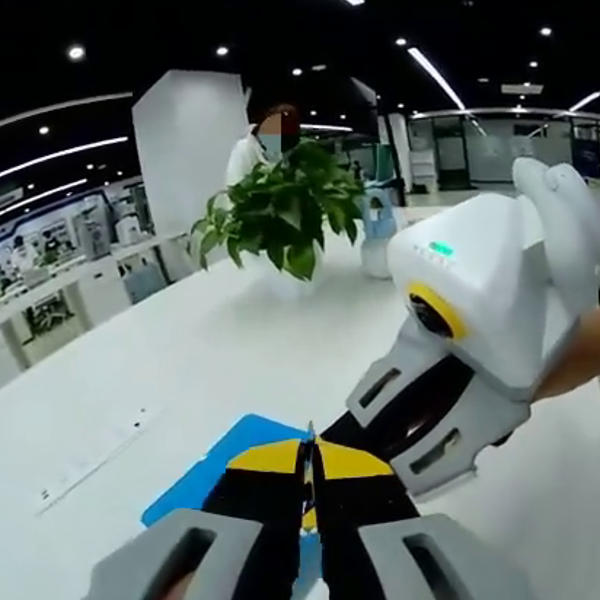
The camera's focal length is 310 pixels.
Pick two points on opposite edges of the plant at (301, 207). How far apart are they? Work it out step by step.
True size: about 32.0 cm
Edge pixels: (232, 258), (349, 174)
Size in the image = sqrt((349 - 232)^2 + (258 - 174)^2) = 144 px
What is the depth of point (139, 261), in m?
3.580
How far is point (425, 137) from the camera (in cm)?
483.7
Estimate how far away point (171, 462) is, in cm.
30.7
